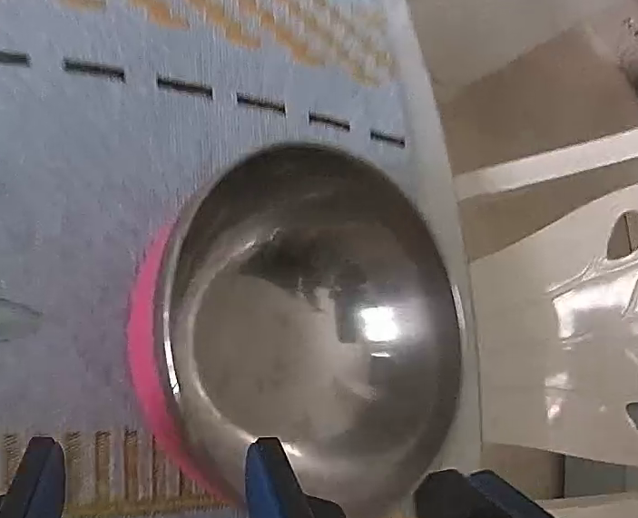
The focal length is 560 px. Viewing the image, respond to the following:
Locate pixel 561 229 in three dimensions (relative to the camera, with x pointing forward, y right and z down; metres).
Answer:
(0.524, 0.247, -0.033)

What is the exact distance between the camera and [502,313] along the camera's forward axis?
1.809ft

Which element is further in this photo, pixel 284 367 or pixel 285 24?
pixel 285 24

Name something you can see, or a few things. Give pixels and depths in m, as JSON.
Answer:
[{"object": "steel bowl", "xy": [312, 322], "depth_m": 0.193}]

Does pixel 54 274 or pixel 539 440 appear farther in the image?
pixel 539 440

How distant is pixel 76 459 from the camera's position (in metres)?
0.162

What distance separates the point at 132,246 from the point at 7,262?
1.82 inches

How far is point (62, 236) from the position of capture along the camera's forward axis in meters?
0.177

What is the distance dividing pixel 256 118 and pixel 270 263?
0.307 ft

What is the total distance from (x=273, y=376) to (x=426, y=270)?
2.61 inches

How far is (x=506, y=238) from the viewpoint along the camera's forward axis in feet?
1.912

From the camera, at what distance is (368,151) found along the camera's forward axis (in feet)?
0.951

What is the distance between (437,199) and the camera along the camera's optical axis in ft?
1.053

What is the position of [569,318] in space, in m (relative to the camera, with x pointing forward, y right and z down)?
(0.513, 0.253, 0.051)

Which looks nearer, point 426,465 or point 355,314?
point 426,465

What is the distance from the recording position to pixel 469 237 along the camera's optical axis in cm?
59.3

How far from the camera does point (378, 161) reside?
293 millimetres

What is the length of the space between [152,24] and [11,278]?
5.21 inches
